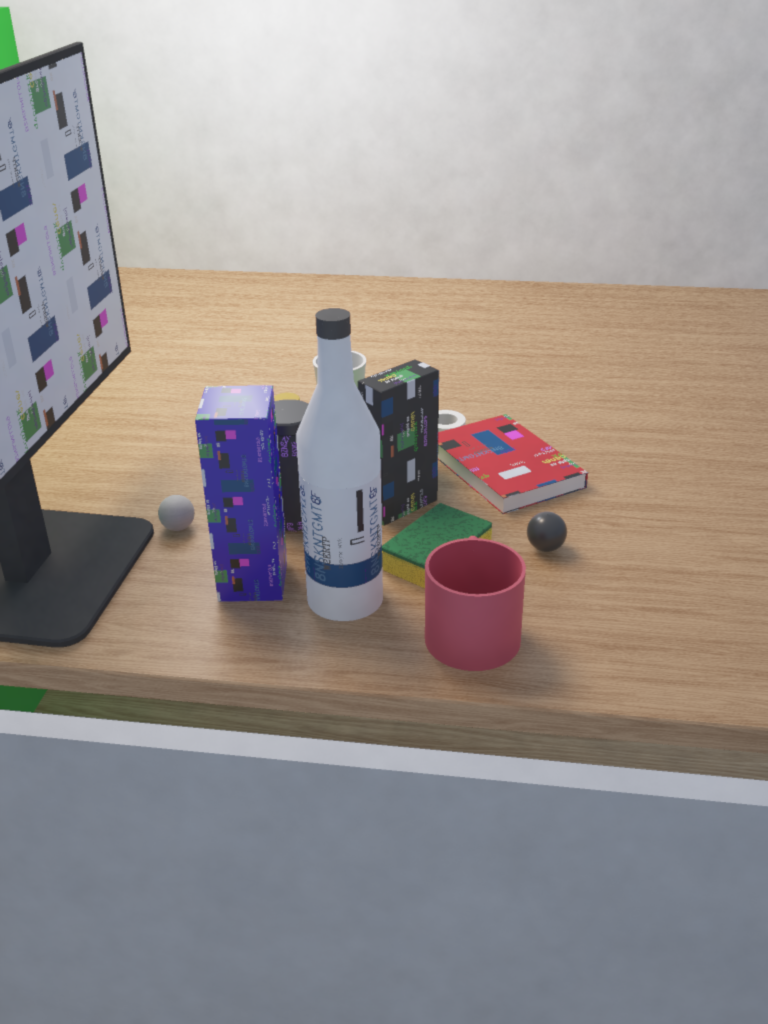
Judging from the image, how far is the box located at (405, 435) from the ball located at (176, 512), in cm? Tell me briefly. About 26.2 cm apart.
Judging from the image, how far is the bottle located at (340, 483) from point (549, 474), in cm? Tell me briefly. About 35.7 cm apart.
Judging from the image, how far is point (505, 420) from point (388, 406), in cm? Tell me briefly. About 27.9 cm apart.
